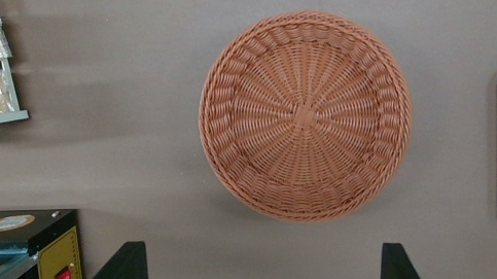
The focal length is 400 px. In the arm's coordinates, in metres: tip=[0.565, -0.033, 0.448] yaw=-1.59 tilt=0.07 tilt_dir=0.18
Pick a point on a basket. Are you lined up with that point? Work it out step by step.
Basket: at (305, 115)
Where the gripper would land: (291, 126)
Error right in the image ≈ 0.021 m
Error up in the image ≈ 0.015 m
Image right, in the arm's axes = (cos(yaw), sin(yaw)) = (cos(-1.59), sin(-1.59)) = (-0.019, -1.000)
Image up, in the arm's axes = (-sin(yaw), cos(yaw)) = (1.000, -0.019)
Move = error right * image right + error up * image up = 0.021 * (-0.019, -1.000) + 0.015 * (1.000, -0.019) = (0.015, -0.021) m
Target = tip + move = (0.565, -0.033) + (0.015, -0.021) = (0.580, -0.054) m
Distance to move = sqrt(0.015^2 + (-0.021)^2) = 0.026 m
Lined up (within 0.02 m)? 0.026 >= 0.02, so no
